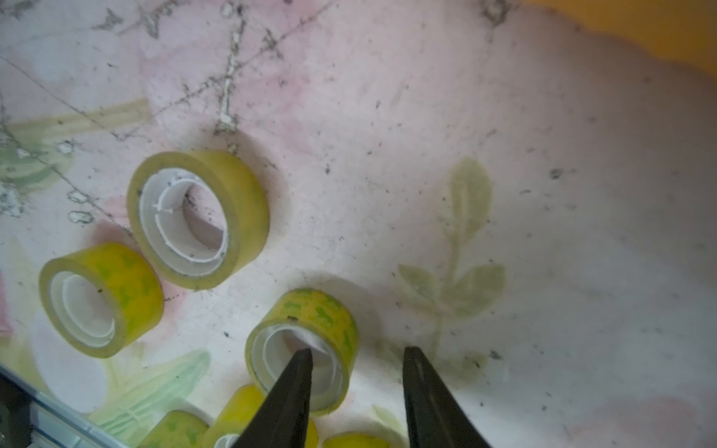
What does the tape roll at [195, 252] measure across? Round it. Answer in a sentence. Measured across, the tape roll at [195, 252] comes to 0.05 m.
